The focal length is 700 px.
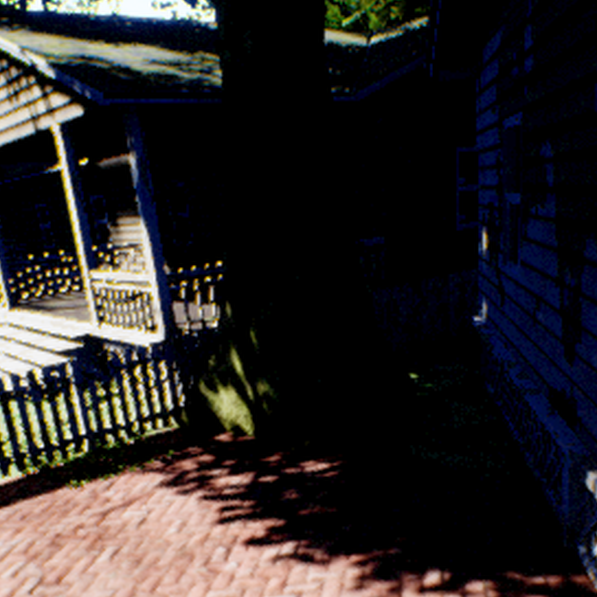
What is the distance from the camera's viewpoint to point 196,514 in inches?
276

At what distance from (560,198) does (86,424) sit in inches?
252

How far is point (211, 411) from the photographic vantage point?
9.68 metres

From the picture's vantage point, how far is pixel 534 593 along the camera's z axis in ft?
16.5

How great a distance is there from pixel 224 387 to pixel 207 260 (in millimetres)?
9947

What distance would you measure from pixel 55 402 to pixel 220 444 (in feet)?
7.14

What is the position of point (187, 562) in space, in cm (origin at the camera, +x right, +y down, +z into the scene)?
(-101, 240, 600)

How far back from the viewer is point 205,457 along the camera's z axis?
870 centimetres

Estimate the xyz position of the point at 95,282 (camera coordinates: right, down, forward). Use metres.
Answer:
(-3.66, -0.19, 12.93)

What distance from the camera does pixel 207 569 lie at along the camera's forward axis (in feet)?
19.2

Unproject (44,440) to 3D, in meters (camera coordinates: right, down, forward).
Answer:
(-3.27, 1.85, 8.82)

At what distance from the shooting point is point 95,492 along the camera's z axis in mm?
7872

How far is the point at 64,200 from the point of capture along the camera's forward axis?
2561 cm

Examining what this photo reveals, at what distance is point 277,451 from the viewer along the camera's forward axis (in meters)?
8.69

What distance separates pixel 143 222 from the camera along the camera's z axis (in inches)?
428

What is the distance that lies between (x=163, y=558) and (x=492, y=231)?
5.72 meters

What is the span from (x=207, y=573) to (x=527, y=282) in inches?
164
